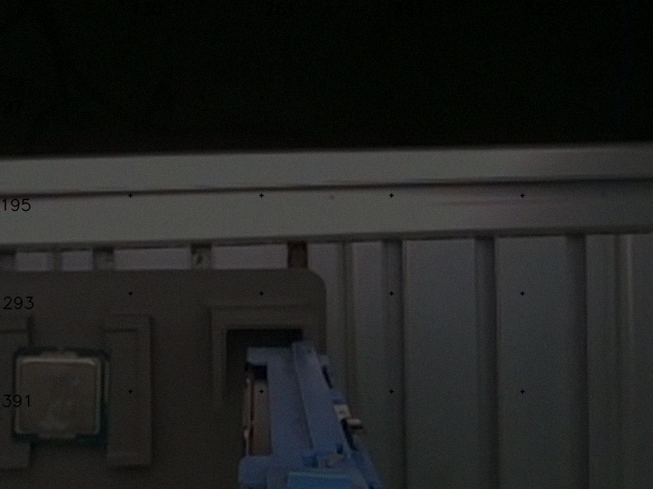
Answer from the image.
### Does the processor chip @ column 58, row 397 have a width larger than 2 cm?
Yes

